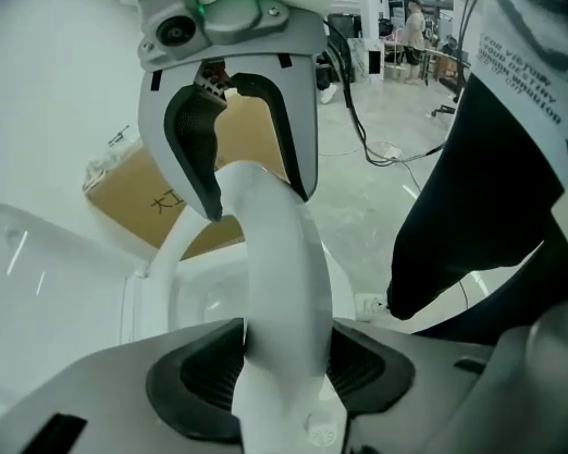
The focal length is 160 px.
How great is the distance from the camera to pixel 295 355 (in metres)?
0.08

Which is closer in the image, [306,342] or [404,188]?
[306,342]

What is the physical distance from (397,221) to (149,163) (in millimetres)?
1144

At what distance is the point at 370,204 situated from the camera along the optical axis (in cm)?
87.5

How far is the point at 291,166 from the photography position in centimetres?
10.6

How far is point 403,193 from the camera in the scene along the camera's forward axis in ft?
2.82

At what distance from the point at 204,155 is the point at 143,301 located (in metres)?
0.43

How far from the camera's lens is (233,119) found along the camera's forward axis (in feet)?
1.59

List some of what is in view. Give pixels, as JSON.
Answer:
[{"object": "white plastic toilet seat ring", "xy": [278, 256]}]

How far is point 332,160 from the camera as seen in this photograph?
1141mm

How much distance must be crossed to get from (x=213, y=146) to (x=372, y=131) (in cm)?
160.1

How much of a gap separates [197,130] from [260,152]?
0.56 meters

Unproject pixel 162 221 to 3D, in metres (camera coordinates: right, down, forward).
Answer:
(-0.564, -0.032, 0.664)

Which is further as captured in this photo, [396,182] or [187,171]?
[396,182]

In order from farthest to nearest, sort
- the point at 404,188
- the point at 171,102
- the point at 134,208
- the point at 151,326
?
the point at 404,188 > the point at 134,208 > the point at 151,326 > the point at 171,102

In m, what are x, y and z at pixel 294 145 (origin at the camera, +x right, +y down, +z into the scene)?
(0.006, -0.050, 0.096)

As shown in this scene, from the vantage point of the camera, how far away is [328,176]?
1060 mm

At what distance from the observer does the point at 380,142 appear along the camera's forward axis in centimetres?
114.9
